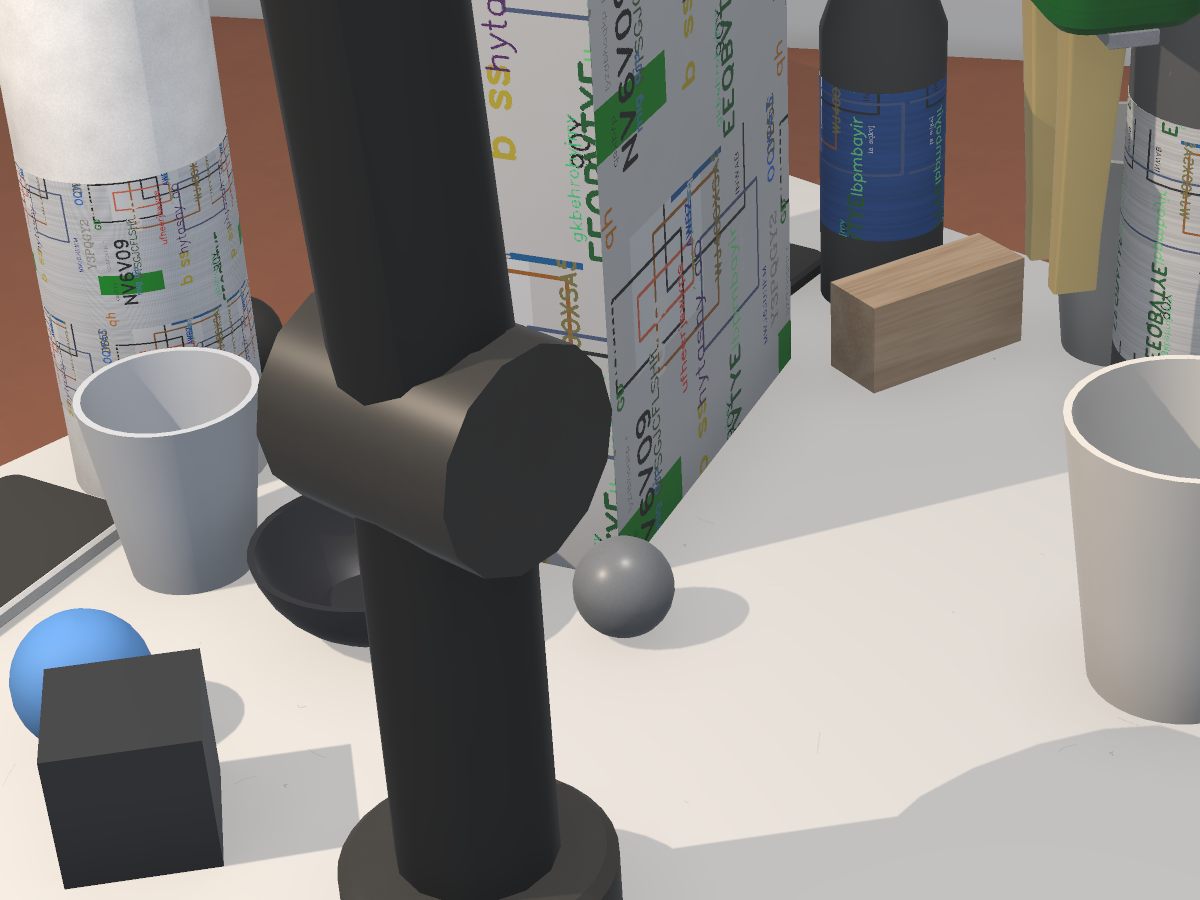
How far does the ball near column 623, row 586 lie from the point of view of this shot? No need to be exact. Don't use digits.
Ninety centimetres
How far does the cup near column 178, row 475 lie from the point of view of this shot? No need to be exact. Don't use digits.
Ninety-three centimetres
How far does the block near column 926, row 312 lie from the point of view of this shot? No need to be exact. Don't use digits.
One hundred seven centimetres
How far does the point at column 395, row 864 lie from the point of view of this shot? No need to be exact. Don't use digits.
Seventy-six centimetres
